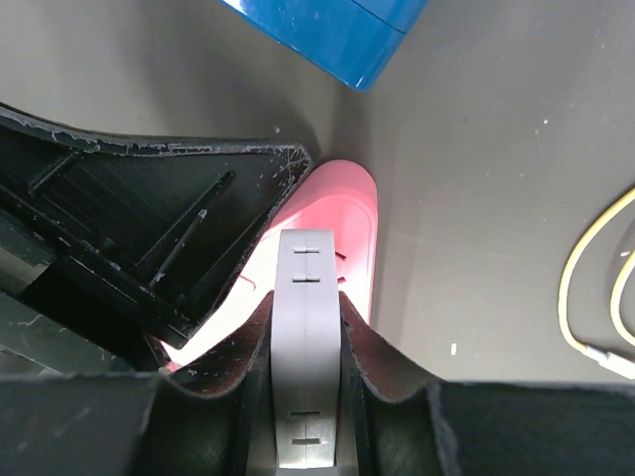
<question>How far is it from the surface at (x=382, y=292) over to the surface at (x=234, y=84)? Round it. Reply in plain English.</question>
<answer>Estimated: 12 cm.</answer>
<question>is the surface at (x=151, y=323) nearer to camera compared to the surface at (x=382, y=292)</question>
<answer>Yes.</answer>
<question>Along the optical axis, what's the offset from the surface at (x=14, y=364) to the surface at (x=403, y=125)? Round it. Reply in plain English.</question>
<answer>Just about 5 cm.</answer>
